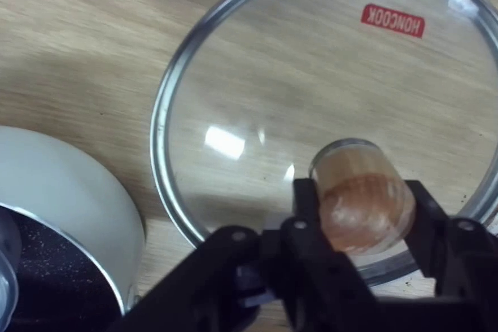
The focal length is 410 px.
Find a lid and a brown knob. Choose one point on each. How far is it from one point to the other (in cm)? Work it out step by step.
Lid: pixel (354, 46), depth: about 25.9 cm
Brown knob: pixel (365, 193), depth: about 14.8 cm
Difference across the image: about 8.3 cm
Depth difference = 25.9 - 14.8 = 11.1 cm
Total distance = sqrt(difference across the image^2 + depth difference^2) = sqrt(8.3^2 + 11.1^2) = 13.9 cm
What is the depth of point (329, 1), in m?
0.245
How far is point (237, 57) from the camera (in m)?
0.251
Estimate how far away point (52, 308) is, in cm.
30.9
